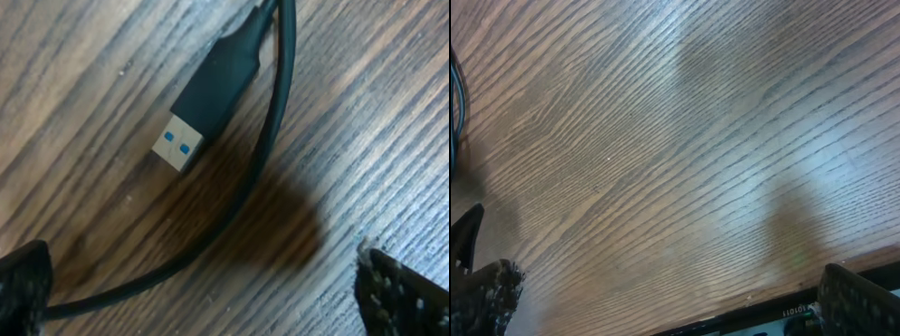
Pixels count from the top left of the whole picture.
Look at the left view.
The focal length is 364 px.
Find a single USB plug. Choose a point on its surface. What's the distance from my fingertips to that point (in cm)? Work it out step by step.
Where the fingertips would meet: at (204, 264), depth ≈ 9.5 cm
Single USB plug: at (207, 102), depth ≈ 10.7 cm
Ahead = object depth - fingertip depth = 10.7 - 9.5 = 1.2 cm
Right of the fingertips ≈ 0.1 cm
Down from the fingertips ≈ -4.4 cm
Straight-line distance = √(ahead² + right² + down²) = √(1.2² + 0.1² + (-4.4)²) = 4.6 cm
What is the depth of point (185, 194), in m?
0.112
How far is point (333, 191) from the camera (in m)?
0.110
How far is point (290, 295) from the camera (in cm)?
11.4
